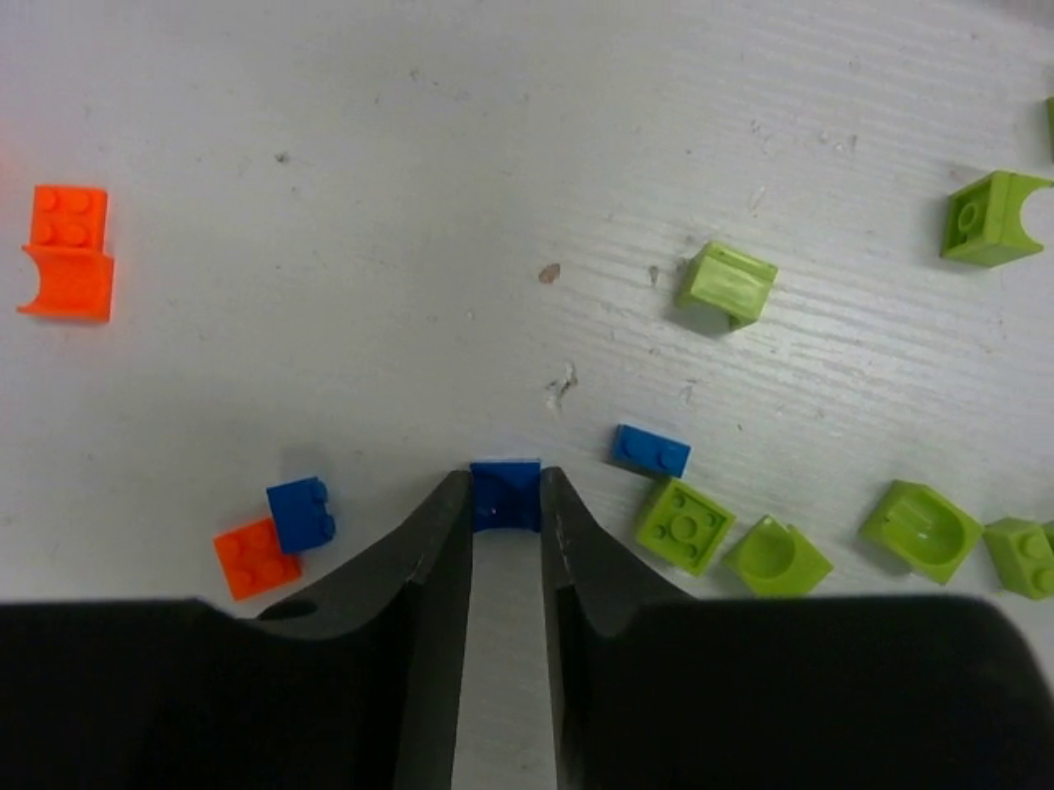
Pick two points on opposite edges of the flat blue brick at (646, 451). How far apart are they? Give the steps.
Real size: about 1.6 cm
Edges: (614, 441), (685, 464)
Size in pixels = sqrt((685 - 614)^2 + (464 - 441)^2) = 75 px
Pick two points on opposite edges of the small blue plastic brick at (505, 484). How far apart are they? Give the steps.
Real size: about 1.5 cm
Edges: (505, 461), (505, 527)
Size in pixels = 527 - 461 = 66 px
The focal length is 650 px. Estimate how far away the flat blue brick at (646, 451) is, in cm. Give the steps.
Depth = focal length * real size / size in pixels = 650 * 1.6 / 75 = 13.9 cm
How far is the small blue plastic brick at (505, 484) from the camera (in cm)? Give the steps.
Depth = focal length * real size / size in pixels = 650 * 1.5 / 66 = 14.8 cm
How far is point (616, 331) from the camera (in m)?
0.155
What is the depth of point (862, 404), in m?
0.153
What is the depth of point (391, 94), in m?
0.157
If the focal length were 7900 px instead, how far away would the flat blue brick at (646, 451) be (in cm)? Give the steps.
Depth = focal length * real size / size in pixels = 7900 * 1.6 / 75 = 168.5 cm
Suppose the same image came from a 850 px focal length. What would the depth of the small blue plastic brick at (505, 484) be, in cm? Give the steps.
Depth = focal length * real size / size in pixels = 850 * 1.5 / 66 = 19.3 cm
